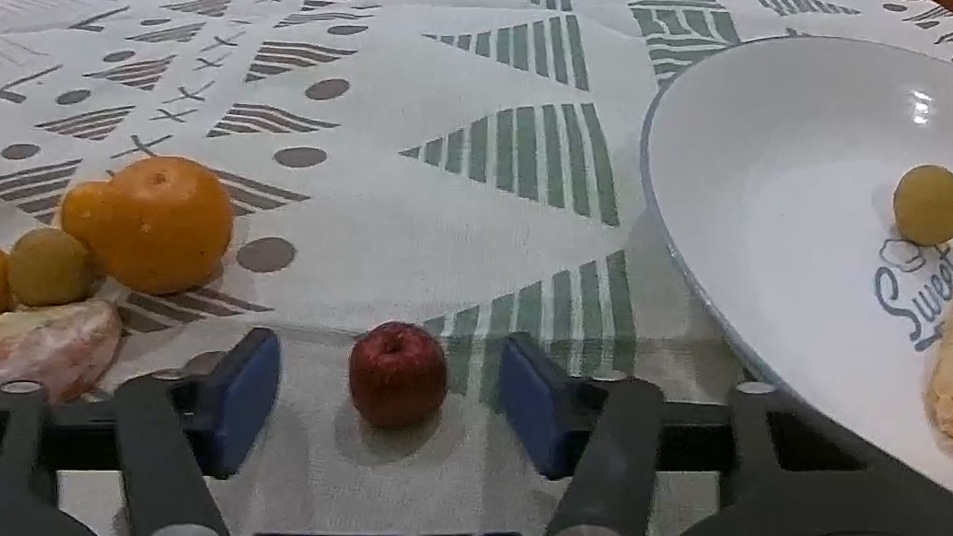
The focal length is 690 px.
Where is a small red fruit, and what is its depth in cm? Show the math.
Pixel: (398, 373)
Edge pixels: (397, 321), (397, 431)
Span in pixels = 431 - 321 = 110 px
Real span ~ 2.6 cm
Depth = focal length * real span / span in pixels = 690 * 2.6 / 110 = 16.3 cm
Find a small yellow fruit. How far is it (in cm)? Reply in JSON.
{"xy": [929, 203], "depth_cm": 17.1}
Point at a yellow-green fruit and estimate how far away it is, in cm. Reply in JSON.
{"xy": [52, 266], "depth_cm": 19.1}
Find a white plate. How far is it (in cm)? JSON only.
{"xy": [782, 161], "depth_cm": 21.1}
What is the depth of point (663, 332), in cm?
17.1
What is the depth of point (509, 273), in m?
0.197
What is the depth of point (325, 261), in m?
0.208
